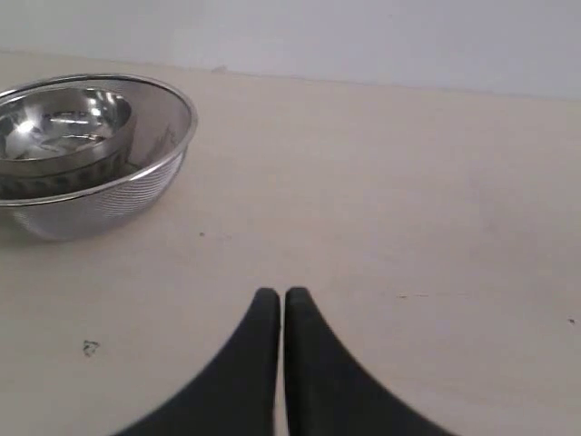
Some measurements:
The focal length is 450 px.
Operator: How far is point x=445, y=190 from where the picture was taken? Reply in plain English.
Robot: Somewhere near 431 mm.
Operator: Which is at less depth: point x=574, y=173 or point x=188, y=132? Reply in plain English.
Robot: point x=188, y=132
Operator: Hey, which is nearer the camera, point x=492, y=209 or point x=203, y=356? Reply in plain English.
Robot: Point x=203, y=356, it seems.
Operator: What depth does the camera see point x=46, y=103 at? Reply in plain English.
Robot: Close to 441 mm.
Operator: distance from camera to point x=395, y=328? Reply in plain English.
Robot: About 300 mm.
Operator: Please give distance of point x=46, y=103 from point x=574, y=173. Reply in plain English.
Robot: Estimated: 531 mm.
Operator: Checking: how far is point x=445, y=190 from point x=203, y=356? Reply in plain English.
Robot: Around 274 mm.
